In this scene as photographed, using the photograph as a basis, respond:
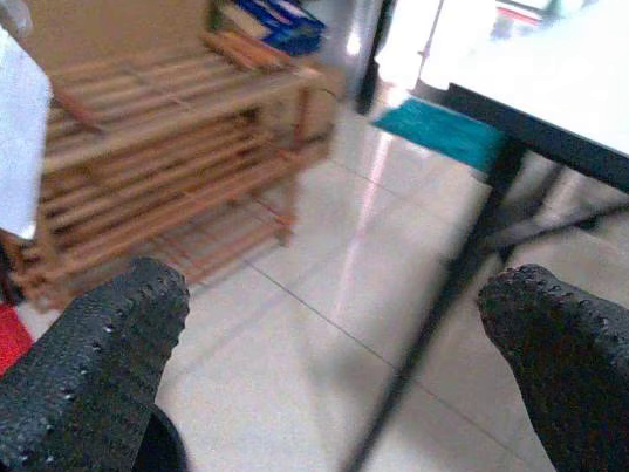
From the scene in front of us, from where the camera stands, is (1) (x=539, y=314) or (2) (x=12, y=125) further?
(2) (x=12, y=125)

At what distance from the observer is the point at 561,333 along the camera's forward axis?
7.9 centimetres

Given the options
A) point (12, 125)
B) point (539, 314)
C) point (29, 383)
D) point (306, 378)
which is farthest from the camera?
point (306, 378)

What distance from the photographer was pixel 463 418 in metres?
0.872

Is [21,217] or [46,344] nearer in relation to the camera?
[46,344]

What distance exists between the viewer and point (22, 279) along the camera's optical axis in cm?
86.2

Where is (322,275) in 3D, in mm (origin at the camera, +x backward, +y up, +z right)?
(-1092, -92, 19)

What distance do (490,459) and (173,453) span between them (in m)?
0.563

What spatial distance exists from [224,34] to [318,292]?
56.8 centimetres

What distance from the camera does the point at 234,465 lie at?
0.761 m

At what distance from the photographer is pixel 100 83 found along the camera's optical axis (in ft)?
2.453

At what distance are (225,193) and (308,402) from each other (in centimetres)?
41.3

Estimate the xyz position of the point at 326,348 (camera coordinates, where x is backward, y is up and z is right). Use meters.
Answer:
(-0.949, -0.226, 0.023)

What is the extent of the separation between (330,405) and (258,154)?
1.789 feet

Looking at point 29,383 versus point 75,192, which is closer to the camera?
point 29,383

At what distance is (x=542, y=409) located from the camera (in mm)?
84

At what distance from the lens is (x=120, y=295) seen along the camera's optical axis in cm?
7.8

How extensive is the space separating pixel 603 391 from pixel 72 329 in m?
0.078

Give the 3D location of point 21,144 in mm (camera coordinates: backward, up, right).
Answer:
(-248, 49, -156)

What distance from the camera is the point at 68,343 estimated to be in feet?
0.214

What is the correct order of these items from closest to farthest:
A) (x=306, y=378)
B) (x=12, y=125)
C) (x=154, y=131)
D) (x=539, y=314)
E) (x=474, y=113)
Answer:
(x=539, y=314)
(x=12, y=125)
(x=474, y=113)
(x=154, y=131)
(x=306, y=378)

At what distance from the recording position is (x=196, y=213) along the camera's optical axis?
82.5 centimetres

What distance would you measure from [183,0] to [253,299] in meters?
0.620
